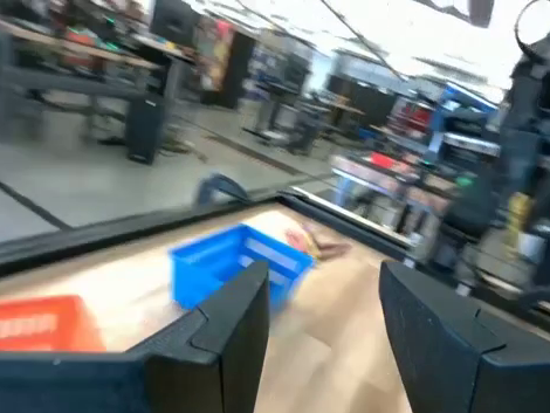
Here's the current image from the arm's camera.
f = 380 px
Is the blue basket at column 212, row 259 left or right of the robot hand?
left
What's the remaining forward stroke to the orange basket at column 45, row 323? (Unit: m)
0.125
If I wanted my jaws lined up with the orange basket at column 45, row 323, how far would I slide sideways? (Unit: m) Positive means right.
-0.187
up/down in my cam frame to face the orange basket at column 45, row 323
down
Please estimate how far the blue basket at column 212, row 259 lies ahead of the gripper tips along its pointing axis. (Unit: m)
0.311
